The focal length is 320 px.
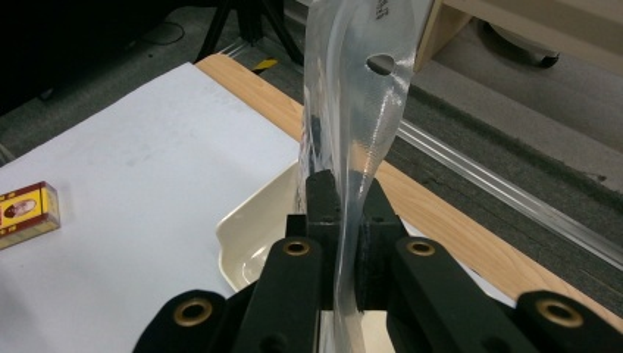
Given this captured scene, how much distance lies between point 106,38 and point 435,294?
1686 mm

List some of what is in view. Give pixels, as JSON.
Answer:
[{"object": "bag", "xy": [353, 111]}]

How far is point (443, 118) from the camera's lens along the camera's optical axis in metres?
1.291

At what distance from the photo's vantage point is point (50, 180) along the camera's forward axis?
416 millimetres

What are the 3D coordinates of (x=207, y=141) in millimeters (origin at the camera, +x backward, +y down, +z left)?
(-451, -48, 146)

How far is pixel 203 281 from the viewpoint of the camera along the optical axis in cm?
34.8

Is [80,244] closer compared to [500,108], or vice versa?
[80,244]

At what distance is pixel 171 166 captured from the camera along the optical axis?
0.428 m

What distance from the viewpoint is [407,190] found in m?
0.433

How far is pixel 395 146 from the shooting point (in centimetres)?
122.8

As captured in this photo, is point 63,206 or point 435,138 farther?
point 435,138

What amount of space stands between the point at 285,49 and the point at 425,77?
2.115 ft

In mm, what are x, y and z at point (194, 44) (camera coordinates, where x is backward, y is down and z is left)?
(-1585, -654, 579)

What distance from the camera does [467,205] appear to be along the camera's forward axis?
3.593 feet

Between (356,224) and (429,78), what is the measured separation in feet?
4.909

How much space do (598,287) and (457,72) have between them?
0.952 meters

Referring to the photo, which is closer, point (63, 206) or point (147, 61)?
point (63, 206)

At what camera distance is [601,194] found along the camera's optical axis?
3.608 feet
